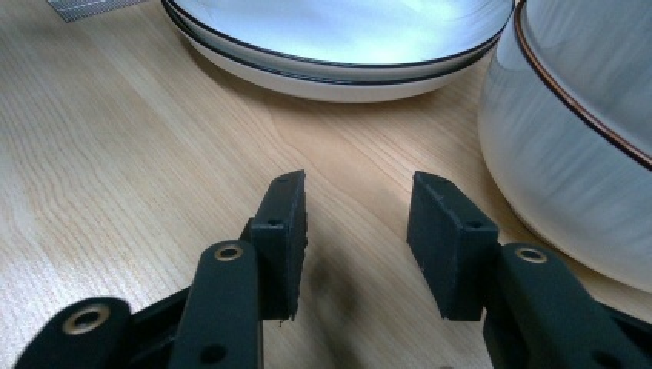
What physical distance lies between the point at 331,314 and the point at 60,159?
0.401 ft

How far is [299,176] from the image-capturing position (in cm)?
9.6

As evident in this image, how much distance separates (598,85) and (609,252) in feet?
0.149

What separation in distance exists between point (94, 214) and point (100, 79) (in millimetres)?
80

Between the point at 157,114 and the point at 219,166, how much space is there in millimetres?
43

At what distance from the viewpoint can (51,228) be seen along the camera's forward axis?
11.5cm

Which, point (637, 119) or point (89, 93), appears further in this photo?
point (89, 93)

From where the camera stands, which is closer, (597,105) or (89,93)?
(597,105)

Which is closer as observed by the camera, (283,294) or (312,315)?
(283,294)

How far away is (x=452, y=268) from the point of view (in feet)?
0.242

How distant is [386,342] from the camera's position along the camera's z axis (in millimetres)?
103

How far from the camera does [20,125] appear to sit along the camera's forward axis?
141 millimetres

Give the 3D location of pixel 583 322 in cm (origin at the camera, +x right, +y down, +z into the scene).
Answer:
(3.9, 2.1, 5.0)

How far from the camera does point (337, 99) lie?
0.448 feet

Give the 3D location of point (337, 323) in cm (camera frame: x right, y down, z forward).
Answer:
(0.4, 4.4, 10.5)

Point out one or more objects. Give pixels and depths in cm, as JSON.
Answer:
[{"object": "white plate", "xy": [346, 42], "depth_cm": 18.3}, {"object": "white bowl", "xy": [574, 145], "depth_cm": 7.9}]

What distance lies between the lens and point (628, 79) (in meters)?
0.066

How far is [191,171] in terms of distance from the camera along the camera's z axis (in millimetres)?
134
